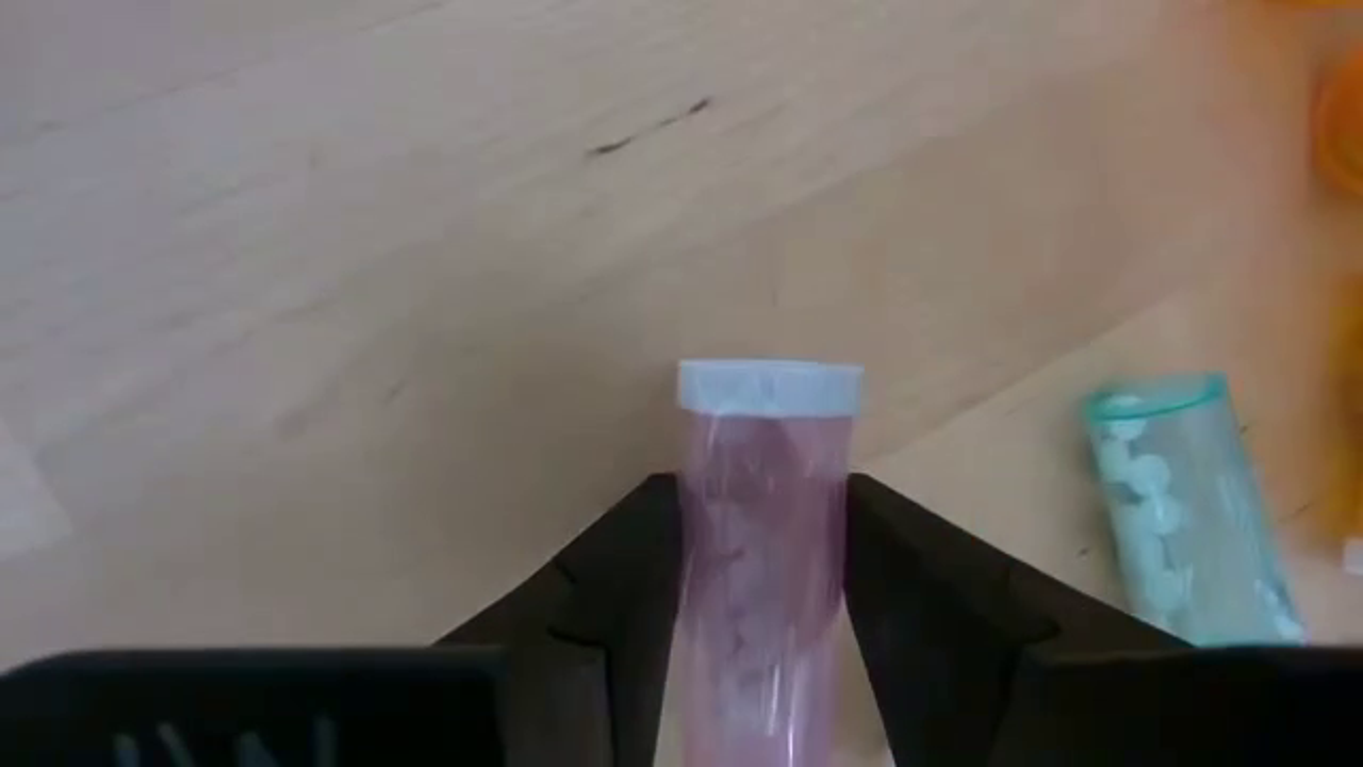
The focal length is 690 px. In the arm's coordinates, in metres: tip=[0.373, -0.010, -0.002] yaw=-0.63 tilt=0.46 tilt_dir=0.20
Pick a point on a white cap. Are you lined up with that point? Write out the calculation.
White cap: pixel (769, 384)
Spot straight below the gripper: (751, 513)
Offset right in the picture ≈ -0.003 m
Offset up in the picture ≈ 0.020 m
Picture right, in the arm's axes = (cos(yaw), sin(yaw)) = (cos(-0.63), sin(-0.63)) = (0.808, -0.589)
Picture up, in the arm's axes = (-sin(yaw), cos(yaw)) = (0.589, 0.808)
Move = offset right × picture right + offset up × picture up = -0.003 × (0.808, -0.589) + 0.020 × (0.589, 0.808) = (0.009, 0.018) m
Target = tip + move = (0.373, -0.010) + (0.009, 0.018) = (0.382, 0.008) m
Length of the move = √(0.009² + 0.018²) = 0.02012 m
Lined up (within 0.02 m)? 0.02012 ≥ 0.02, so no
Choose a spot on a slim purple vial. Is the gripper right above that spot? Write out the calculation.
Slim purple vial: pixel (761, 586)
Spot straight below the gripper: (751, 513)
Offset right in the picture ≈ -0.004 m
Offset up in the picture ≈ -0.009 m
Picture right, in the arm's axes = (cos(yaw), sin(yaw)) = (cos(-0.63), sin(-0.63)) = (0.808, -0.589)
Picture up, in the arm's axes = (-sin(yaw), cos(yaw)) = (0.589, 0.808)
Move = offset right × picture right + offset up × picture up = -0.004 × (0.808, -0.589) + (-0.009) × (0.589, 0.808) = (-0.009, -0.005) m
Target = tip + move = (0.373, -0.010) + (-0.009, -0.005) = (0.364, -0.015) m
Length of the move = √((-0.009)² + (-0.005)²) = 0.010 m
Lined up (within 0.02 m)? 0.010 < 0.02, so yes
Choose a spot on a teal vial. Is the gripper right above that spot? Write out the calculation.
Teal vial: pixel (1170, 523)
Spot straight below the gripper: (751, 513)
Offset right in the picture ≈ 0.079 m
Offset up in the picture ≈ -0.005 m
Picture right, in the arm's axes = (cos(yaw), sin(yaw)) = (cos(-0.63), sin(-0.63)) = (0.808, -0.589)
Picture up, in the arm's axes = (-sin(yaw), cos(yaw)) = (0.589, 0.808)
Move = offset right × picture right + offset up × picture up = 0.079 × (0.808, -0.589) + (-0.005) × (0.589, 0.808) = (0.061, -0.051) m
Target = tip + move = (0.373, -0.010) + (0.061, -0.051) = (0.434, -0.061) m
Length of the move = √(0.061² + (-0.051)²) = 0.080 m
Lined up (within 0.02 m)? 0.080 ≥ 0.02, so no
